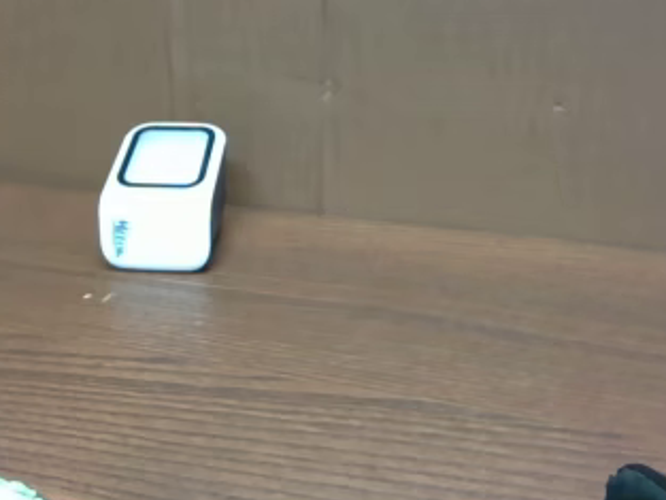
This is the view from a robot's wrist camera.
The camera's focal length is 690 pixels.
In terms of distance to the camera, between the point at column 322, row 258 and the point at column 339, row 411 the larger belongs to the point at column 322, row 258.
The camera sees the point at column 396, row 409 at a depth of 40 cm.
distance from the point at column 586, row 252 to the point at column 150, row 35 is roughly 43 cm
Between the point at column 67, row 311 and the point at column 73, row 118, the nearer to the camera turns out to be the point at column 67, row 311.
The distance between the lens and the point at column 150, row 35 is 63 cm.
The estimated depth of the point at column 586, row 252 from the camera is 60 cm.
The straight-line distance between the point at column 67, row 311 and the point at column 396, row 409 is 25 cm.
